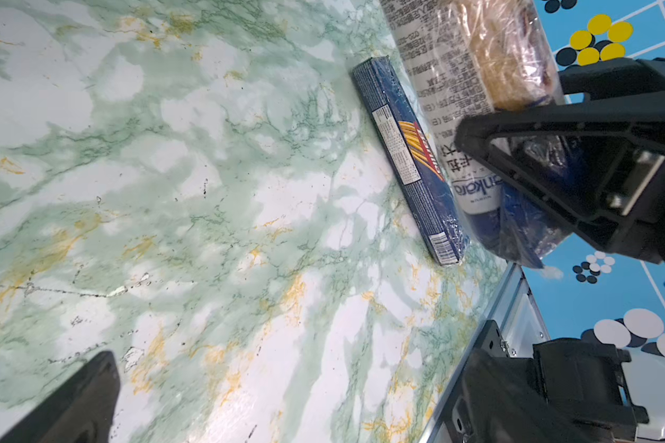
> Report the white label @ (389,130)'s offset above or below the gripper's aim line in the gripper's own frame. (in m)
The gripper should go 0.078m down.
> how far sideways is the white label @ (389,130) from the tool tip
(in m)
Something like 0.136m right.
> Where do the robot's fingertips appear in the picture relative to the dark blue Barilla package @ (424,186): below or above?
The robot's fingertips appear below the dark blue Barilla package @ (424,186) in the picture.
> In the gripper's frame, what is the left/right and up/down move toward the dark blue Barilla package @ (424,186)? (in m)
Go 0.176m right and 0.131m down.
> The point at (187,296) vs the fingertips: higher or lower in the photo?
The point at (187,296) is higher in the photo.
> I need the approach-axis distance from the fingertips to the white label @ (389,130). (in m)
Close to 0.366m.
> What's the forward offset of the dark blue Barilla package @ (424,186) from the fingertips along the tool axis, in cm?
The dark blue Barilla package @ (424,186): 32.5cm.
